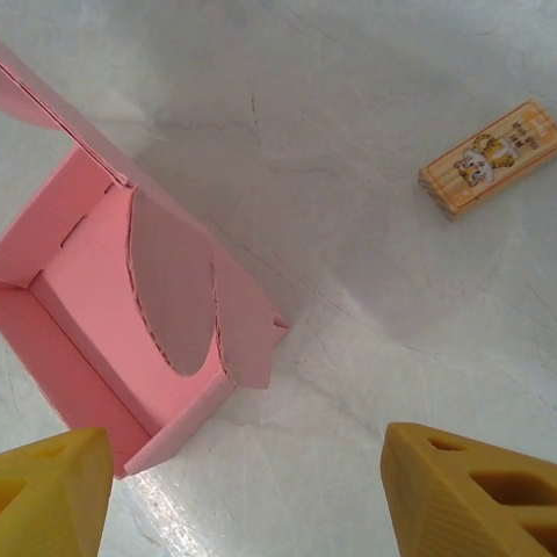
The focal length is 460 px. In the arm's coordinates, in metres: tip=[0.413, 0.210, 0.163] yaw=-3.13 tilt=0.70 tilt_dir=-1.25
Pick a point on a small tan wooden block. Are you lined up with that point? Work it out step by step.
Small tan wooden block: at (493, 157)
Where the gripper would land if lowered vertically: (318, 402)
Offset right in the image ≈ 0.089 m
Offset up in the image ≈ 0.114 m
Image right, in the arm's axes = (cos(yaw), sin(yaw)) = (cos(-3.13), sin(-3.13)) = (-1.000, -0.012)
Image up, in the arm's axes = (-sin(yaw), cos(yaw)) = (0.012, -1.000)
Move = offset right · image right + offset up · image up = 0.089 · (-1.000, -0.012) + 0.114 · (0.012, -1.000) = (-0.088, -0.115) m
Goal = tip + move = (0.413, 0.210) + (-0.088, -0.115) = (0.325, 0.095) m
Length of the move = √((-0.088)² + (-0.115)²) = 0.145 m
Lined up (within 0.02 m)? 0.145 ≥ 0.02, so no
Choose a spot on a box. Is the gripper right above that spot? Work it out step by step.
Box: at (93, 302)
Where the gripper would land if lowered vertically: (318, 402)
Offset right in the image ≈ -0.136 m
Offset up in the image ≈ 0.060 m
Image right, in the arm's axes = (cos(yaw), sin(yaw)) = (cos(-3.13), sin(-3.13)) = (-1.000, -0.012)
Image up, in the arm's axes = (-sin(yaw), cos(yaw)) = (0.012, -1.000)
Move = offset right · image right + offset up · image up = -0.136 · (-1.000, -0.012) + 0.060 · (0.012, -1.000) = (0.137, -0.058) m
Goal = tip + move = (0.413, 0.210) + (0.137, -0.058) = (0.550, 0.152) m
Length of the move = √(0.137² + (-0.058)²) = 0.149 m
Lined up (within 0.02 m)? 0.149 ≥ 0.02, so no
